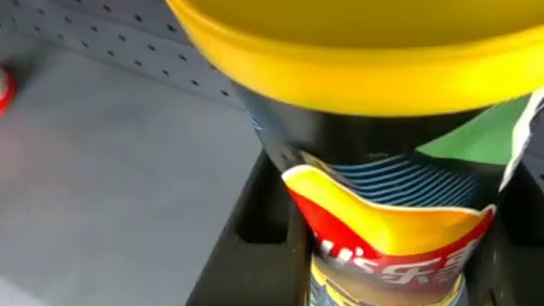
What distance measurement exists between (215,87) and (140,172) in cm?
7.0

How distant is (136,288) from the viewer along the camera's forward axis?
0.26 meters

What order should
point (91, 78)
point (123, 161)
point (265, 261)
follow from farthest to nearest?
point (91, 78), point (123, 161), point (265, 261)

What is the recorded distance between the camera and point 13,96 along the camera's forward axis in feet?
1.17

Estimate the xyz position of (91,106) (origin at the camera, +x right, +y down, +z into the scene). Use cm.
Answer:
(-12.0, -3.3, 34.1)

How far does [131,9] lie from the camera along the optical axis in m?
0.30

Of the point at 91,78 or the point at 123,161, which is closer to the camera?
the point at 123,161

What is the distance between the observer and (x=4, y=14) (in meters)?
0.39

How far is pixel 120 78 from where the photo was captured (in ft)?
1.16

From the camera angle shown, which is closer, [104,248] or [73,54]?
[104,248]

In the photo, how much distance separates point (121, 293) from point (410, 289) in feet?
0.68

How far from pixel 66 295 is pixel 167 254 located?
2.05 inches

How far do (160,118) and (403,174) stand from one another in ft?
0.93

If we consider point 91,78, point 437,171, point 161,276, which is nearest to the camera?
point 437,171

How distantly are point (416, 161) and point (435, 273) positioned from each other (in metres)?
0.04

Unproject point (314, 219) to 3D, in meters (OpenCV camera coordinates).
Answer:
(0.007, 0.011, 0.078)

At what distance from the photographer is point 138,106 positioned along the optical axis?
336 mm

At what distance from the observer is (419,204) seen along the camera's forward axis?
63mm

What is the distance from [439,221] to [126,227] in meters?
0.24

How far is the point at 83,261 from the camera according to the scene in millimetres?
275

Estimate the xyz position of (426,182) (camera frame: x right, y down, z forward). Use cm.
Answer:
(2.0, 0.4, 6.0)

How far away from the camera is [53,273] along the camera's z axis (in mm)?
273

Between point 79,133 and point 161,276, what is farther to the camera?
point 79,133
